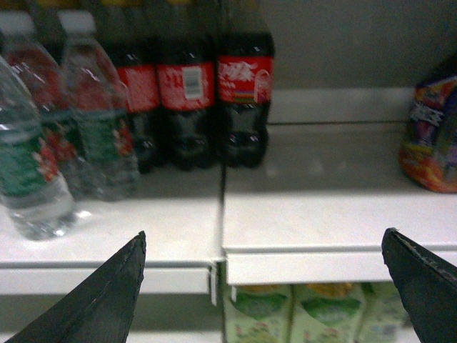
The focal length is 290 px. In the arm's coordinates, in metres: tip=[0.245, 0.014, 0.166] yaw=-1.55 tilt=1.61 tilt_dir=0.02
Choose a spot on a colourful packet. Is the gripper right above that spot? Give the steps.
Colourful packet: pixel (432, 136)
Spot straight below the gripper: below the image
Error right in the image ≈ 0.236 m
Error up in the image ≈ 0.262 m
Image right, in the arm's axes = (cos(yaw), sin(yaw)) = (cos(-1.55), sin(-1.55)) = (0.021, -1.000)
Image up, in the arm's axes = (-sin(yaw), cos(yaw)) = (1.000, 0.021)
Move = error right × image right + error up × image up = 0.236 × (0.021, -1.000) + 0.262 × (1.000, 0.021) = (0.267, -0.230) m
Goal = tip + move = (0.245, 0.014) + (0.267, -0.230) = (0.512, -0.216) m
Length of the move = √(0.267² + (-0.230)²) = 0.352 m
Lined up (within 0.02 m)? 0.352 ≥ 0.02, so no
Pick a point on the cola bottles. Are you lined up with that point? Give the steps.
Cola bottles: pixel (193, 93)
Spot straight below the gripper: below the image
Error right in the image ≈ -0.068 m
Error up in the image ≈ 0.315 m
Image right, in the arm's axes = (cos(yaw), sin(yaw)) = (cos(-1.55), sin(-1.55)) = (0.021, -1.000)
Image up, in the arm's axes = (-sin(yaw), cos(yaw)) = (1.000, 0.021)
Move = error right × image right + error up × image up = -0.068 × (0.021, -1.000) + 0.315 × (1.000, 0.021) = (0.314, 0.075) m
Goal = tip + move = (0.245, 0.014) + (0.314, 0.075) = (0.559, 0.089) m
Length of the move = √(0.314² + 0.075²) = 0.323 m
Lined up (within 0.02 m)? 0.323 ≥ 0.02, so no
